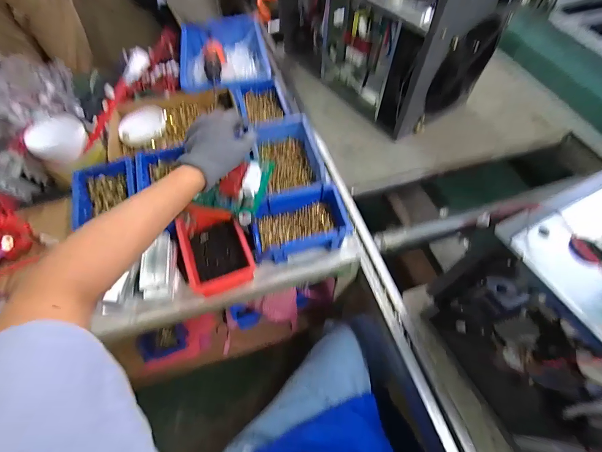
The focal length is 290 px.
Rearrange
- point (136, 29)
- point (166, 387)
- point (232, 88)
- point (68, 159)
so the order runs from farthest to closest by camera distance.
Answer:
point (136, 29), point (166, 387), point (232, 88), point (68, 159)

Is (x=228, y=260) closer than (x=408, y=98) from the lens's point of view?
Yes

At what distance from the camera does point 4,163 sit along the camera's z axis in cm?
54.1

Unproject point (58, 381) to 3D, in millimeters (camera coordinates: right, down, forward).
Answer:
(-156, 100, 188)

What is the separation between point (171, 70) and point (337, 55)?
453 mm

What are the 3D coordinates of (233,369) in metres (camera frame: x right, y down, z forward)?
(-0.257, 0.546, 1.104)

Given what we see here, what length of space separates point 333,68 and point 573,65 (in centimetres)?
92.0

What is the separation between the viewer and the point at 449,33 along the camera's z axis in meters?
0.507

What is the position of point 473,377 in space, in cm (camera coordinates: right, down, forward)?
(26.0, 22.8, 43.8)

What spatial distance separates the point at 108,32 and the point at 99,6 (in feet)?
0.320

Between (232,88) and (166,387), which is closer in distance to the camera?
(232,88)

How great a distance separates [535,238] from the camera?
284 mm

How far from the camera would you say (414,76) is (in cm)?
55.9

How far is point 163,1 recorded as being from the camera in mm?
1020

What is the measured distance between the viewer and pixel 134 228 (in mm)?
326

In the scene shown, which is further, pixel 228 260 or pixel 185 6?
pixel 185 6

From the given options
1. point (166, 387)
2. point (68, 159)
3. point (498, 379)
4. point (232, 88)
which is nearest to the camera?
point (498, 379)

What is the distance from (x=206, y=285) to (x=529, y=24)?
4.711 ft

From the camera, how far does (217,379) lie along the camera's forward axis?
3.552 ft

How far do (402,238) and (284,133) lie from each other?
0.326m

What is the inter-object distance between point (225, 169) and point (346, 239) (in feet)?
0.810

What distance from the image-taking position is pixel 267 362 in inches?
43.89

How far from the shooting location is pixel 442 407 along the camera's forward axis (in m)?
0.420
